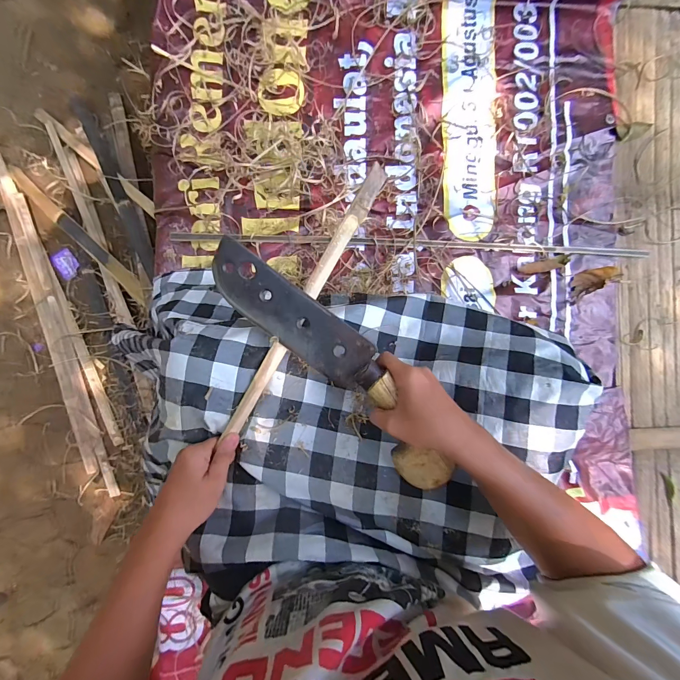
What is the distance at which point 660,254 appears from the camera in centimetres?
65.8

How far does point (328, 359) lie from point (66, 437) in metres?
0.984

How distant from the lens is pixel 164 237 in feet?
1.962

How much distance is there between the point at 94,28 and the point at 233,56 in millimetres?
777

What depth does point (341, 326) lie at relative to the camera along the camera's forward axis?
375 millimetres

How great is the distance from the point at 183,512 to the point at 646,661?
0.383 m

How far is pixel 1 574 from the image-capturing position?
943mm

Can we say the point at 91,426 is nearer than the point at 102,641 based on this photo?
No

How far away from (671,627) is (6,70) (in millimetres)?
1644

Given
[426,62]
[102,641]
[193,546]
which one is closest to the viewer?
[102,641]

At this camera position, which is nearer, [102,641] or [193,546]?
[102,641]

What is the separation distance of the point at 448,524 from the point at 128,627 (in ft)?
1.135

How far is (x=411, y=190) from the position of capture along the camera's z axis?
2.011 ft

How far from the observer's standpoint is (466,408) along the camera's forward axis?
41.5 centimetres

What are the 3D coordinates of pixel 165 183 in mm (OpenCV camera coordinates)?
(-313, -282, 595)

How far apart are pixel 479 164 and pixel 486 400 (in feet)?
1.520

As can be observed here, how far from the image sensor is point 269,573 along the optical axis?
37.0cm

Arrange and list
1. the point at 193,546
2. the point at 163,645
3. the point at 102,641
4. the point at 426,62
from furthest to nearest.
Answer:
the point at 426,62, the point at 163,645, the point at 193,546, the point at 102,641

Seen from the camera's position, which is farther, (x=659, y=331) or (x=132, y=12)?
(x=132, y=12)

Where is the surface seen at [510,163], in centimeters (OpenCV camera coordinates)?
(32.1, -33.3, 62.5)

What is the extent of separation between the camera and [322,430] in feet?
1.428

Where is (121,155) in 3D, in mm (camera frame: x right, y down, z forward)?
(-603, -509, 915)

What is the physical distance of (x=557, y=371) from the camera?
15.33 inches
